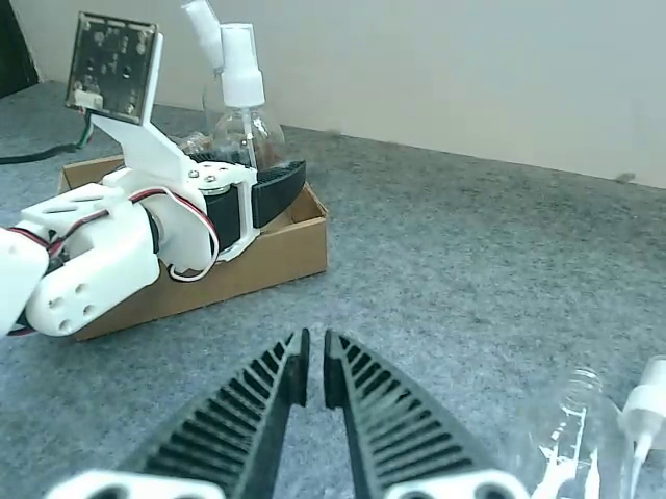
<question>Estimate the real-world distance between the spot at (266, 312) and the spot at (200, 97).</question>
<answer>36.2 cm</answer>
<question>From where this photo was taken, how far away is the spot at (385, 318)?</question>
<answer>27.1 cm</answer>
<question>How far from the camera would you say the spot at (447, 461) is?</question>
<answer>8.3 cm</answer>
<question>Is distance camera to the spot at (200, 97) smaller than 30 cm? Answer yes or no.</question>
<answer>No</answer>
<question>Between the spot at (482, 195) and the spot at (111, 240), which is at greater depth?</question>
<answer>The spot at (482, 195)</answer>
